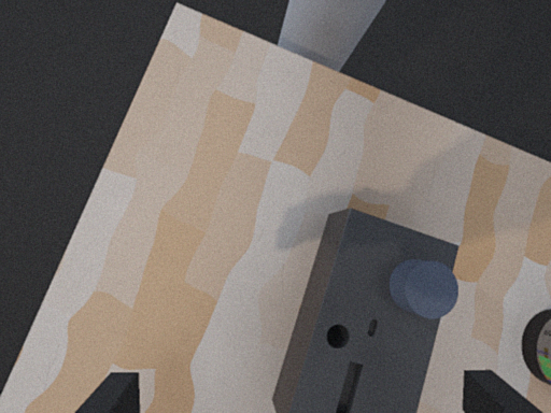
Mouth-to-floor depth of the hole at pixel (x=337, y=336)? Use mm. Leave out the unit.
25
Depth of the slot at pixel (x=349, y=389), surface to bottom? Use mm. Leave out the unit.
8
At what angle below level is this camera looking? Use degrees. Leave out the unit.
81
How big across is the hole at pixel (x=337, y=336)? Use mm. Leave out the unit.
14
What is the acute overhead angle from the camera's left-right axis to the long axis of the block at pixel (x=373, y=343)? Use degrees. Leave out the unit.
72
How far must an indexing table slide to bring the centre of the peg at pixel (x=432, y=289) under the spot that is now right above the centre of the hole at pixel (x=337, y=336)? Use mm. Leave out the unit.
57
